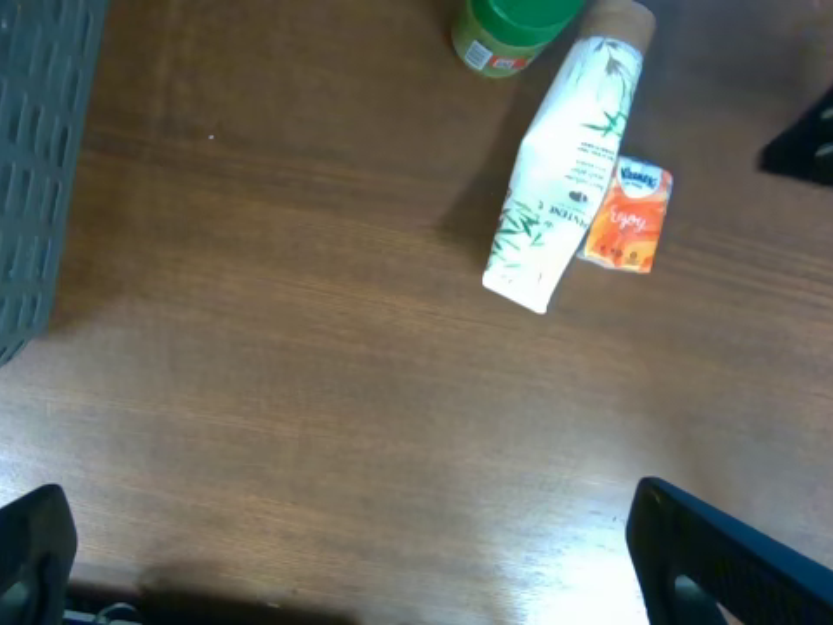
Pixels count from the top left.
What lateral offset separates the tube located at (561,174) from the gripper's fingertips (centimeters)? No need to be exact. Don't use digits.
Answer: right fourteen centimetres
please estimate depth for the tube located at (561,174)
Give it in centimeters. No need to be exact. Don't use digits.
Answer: thirty-nine centimetres
